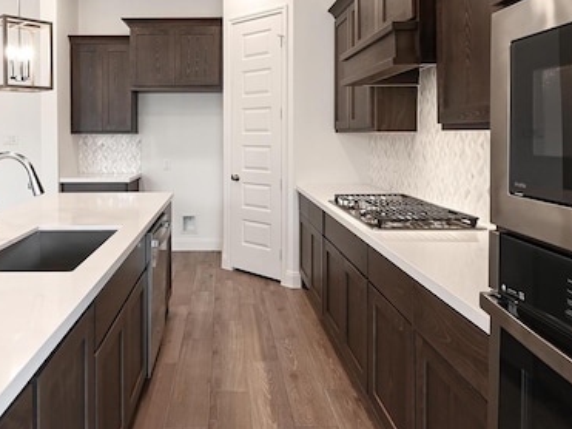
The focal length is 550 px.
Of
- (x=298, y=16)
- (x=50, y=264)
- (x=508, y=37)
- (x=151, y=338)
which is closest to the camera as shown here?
(x=508, y=37)

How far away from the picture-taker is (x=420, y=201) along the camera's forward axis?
343 centimetres

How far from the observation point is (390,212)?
284 cm

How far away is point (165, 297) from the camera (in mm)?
3783

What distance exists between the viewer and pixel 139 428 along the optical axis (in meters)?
2.53

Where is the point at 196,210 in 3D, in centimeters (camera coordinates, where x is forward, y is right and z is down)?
(673, -112, -5)

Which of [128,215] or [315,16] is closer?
[128,215]

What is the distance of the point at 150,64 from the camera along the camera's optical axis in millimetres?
5874

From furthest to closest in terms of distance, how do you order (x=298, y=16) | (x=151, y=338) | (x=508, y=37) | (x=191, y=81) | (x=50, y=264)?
(x=191, y=81), (x=298, y=16), (x=151, y=338), (x=50, y=264), (x=508, y=37)

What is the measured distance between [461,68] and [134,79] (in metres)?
4.49

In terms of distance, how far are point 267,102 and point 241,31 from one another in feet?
2.67

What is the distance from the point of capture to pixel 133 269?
2310 millimetres

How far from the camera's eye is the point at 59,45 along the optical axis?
18.5 ft

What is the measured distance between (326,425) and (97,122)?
15.2 feet

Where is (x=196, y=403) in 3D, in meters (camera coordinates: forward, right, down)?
(2.81, -0.46, 0.96)

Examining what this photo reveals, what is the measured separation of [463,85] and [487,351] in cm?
116

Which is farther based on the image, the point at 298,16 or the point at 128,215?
the point at 298,16

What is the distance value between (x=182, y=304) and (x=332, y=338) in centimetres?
144

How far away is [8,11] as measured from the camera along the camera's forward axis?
227 inches

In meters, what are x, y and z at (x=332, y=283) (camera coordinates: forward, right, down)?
(3.49, 0.28, 0.42)

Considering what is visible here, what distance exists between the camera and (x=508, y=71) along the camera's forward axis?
3.68ft

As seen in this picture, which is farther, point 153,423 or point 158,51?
point 158,51

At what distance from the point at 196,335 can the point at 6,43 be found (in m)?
2.21
